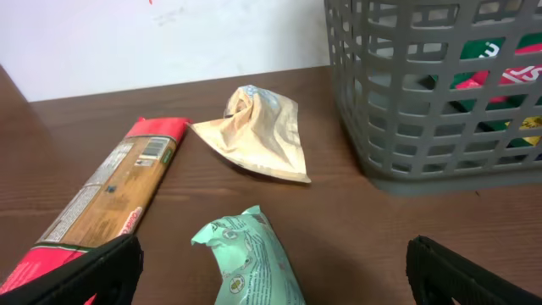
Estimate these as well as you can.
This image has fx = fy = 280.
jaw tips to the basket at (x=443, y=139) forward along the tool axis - 5.8 inches
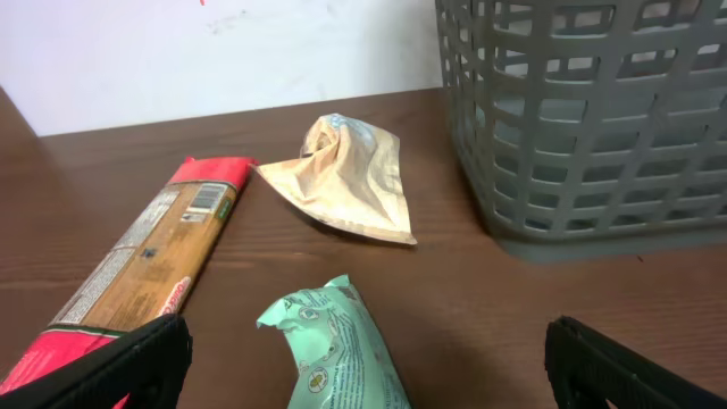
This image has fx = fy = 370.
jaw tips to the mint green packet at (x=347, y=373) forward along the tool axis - 2.6 inches
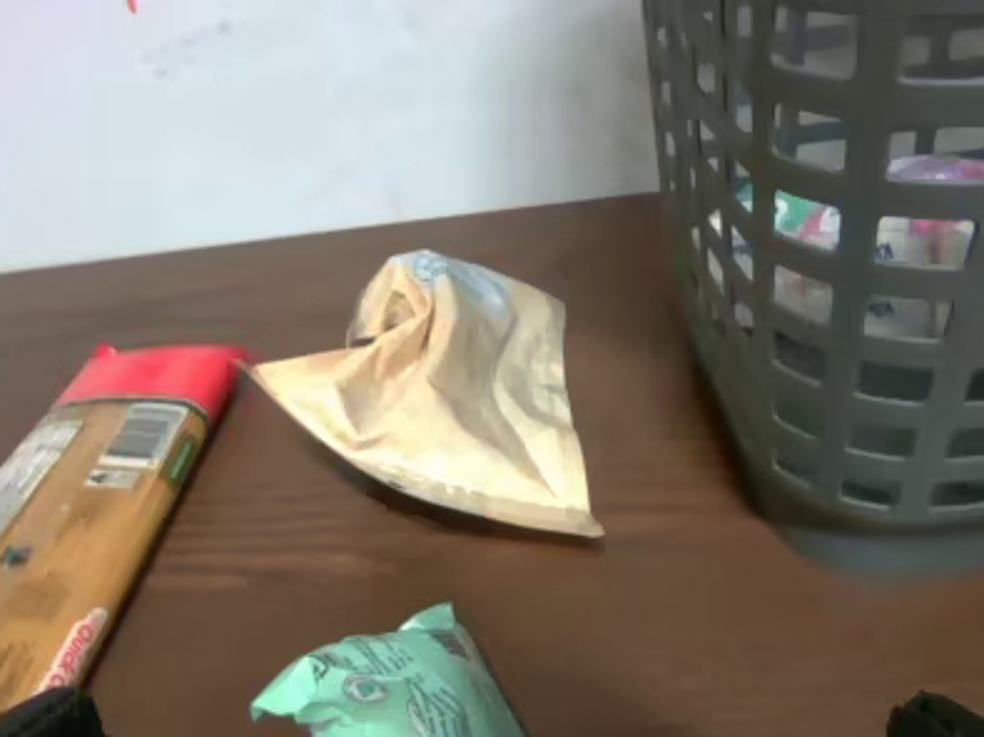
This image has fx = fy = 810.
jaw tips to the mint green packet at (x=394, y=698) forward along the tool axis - 4.2 inches
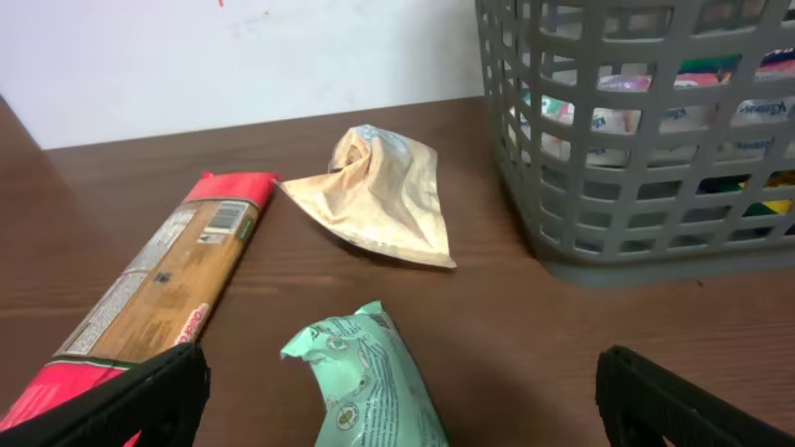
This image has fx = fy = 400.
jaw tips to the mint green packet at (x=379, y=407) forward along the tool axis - 2.6 inches
